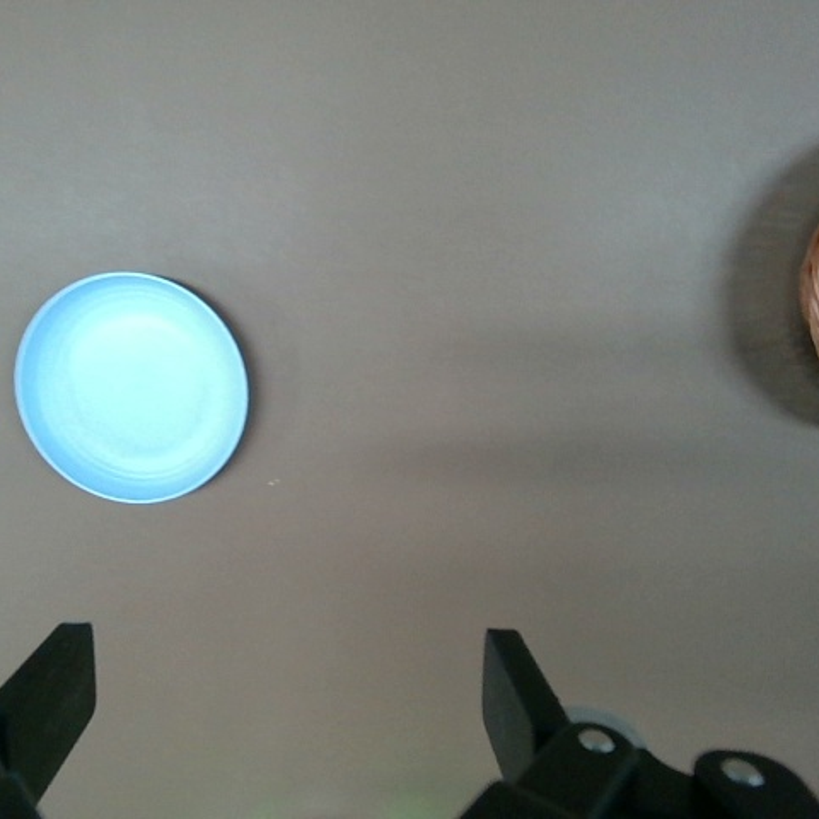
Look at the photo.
### In this picture, how far from the camera is the blue plate in centimetres?
The depth at the blue plate is 57.6 cm.

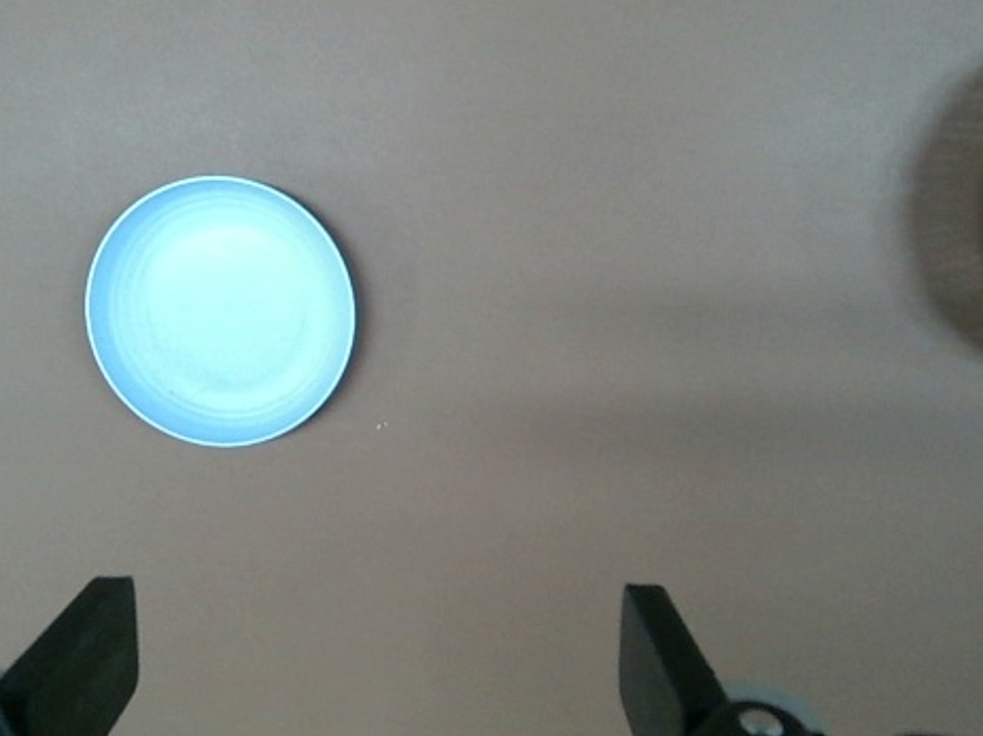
### In this picture, how far from the camera is the blue plate in centimetres?
The depth at the blue plate is 61.5 cm.

